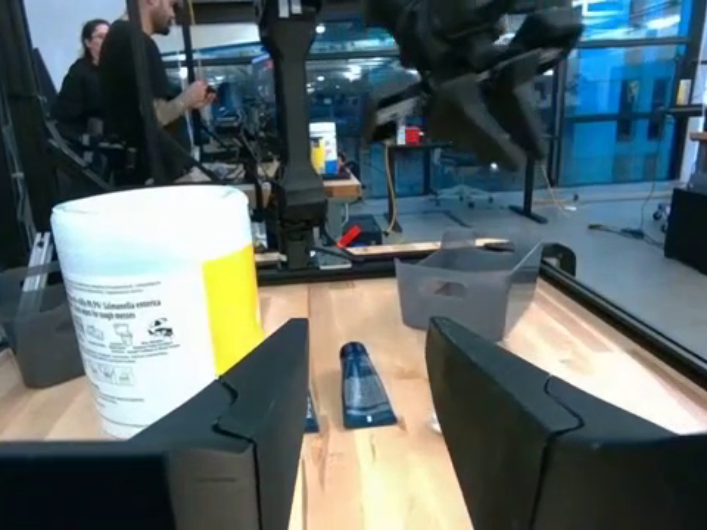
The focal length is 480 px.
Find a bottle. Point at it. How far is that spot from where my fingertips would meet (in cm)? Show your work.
Where the fingertips would meet: pixel (377, 344), depth ≈ 10.9 cm
Bottle: pixel (165, 331), depth ≈ 24.1 cm
Ahead = object depth - fingertip depth = 24.1 - 10.9 = 13.2 cm
Right of the fingertips ≈ -9.4 cm
Down from the fingertips ≈ 1.7 cm
Straight-line distance = sqrt(ahead^2 + right^2 + down^2) = sqrt(13.2^2 + (-9.4)^2 + 1.7^2) = 16.3 cm
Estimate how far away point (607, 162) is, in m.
5.070
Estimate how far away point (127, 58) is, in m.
1.806
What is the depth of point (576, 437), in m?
0.058
